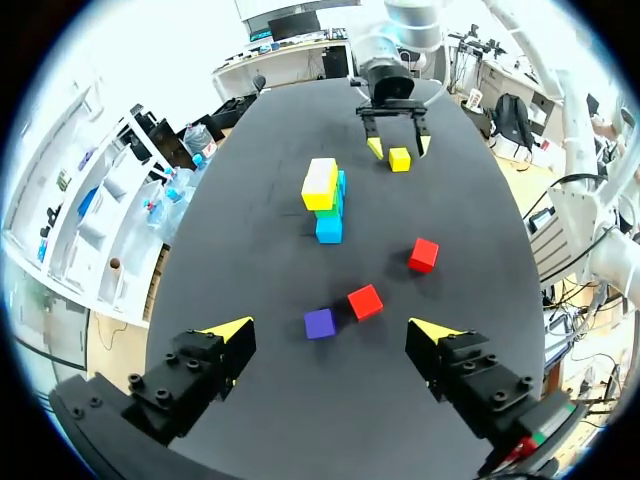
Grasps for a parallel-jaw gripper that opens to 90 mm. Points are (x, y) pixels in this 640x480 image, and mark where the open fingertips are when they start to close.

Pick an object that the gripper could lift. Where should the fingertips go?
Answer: [[302, 328], [344, 322]]

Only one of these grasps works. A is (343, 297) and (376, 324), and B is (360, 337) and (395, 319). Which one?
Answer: A

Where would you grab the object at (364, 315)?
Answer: [[345, 314], [384, 295]]

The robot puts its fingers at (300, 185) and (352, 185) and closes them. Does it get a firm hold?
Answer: Yes

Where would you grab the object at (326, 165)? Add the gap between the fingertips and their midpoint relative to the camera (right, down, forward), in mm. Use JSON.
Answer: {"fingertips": [[298, 191], [351, 193]], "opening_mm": 69, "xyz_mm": [-7, -67, 263]}

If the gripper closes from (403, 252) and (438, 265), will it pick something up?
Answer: Yes

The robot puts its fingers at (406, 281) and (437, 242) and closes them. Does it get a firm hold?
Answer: Yes

